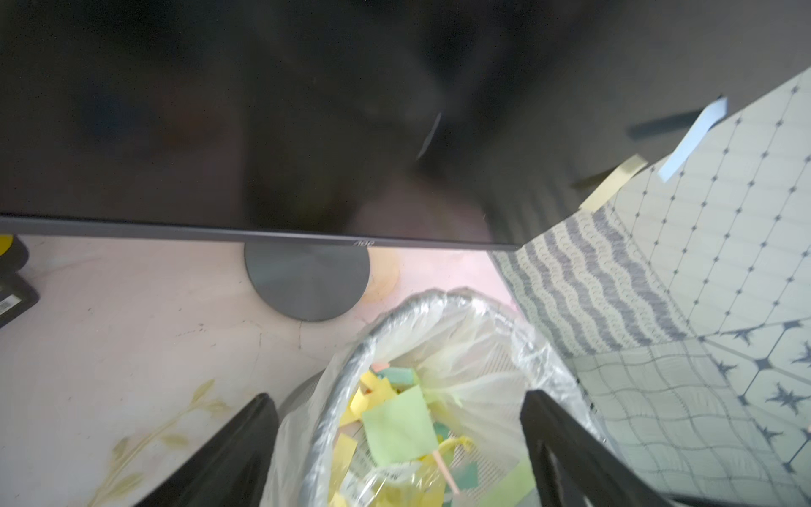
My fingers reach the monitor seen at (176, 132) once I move 4.5 in to the left, 2.8 in up and 3.6 in forward.
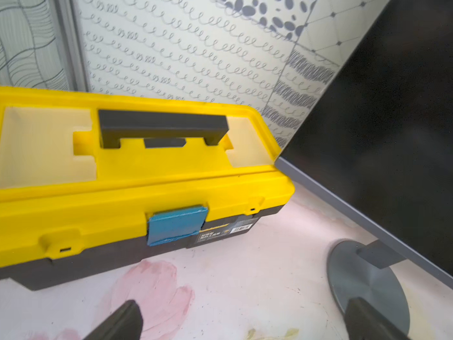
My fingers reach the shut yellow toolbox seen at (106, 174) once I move 5.2 in to the left, 0.2 in up and 5.1 in forward.
